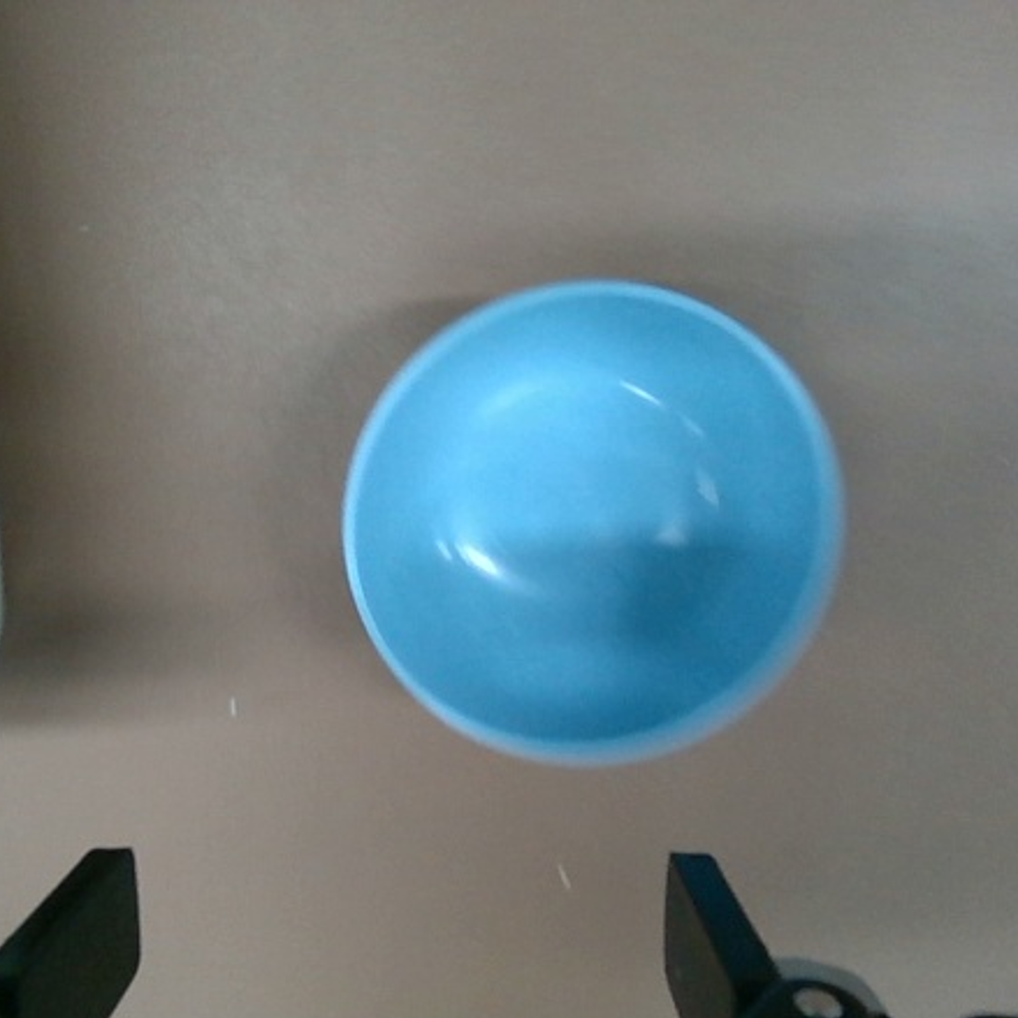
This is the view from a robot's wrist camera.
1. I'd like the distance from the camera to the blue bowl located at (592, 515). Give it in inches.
It's about 11.1 in away.
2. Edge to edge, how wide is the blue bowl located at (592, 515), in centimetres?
I'd put it at 13.5 cm.
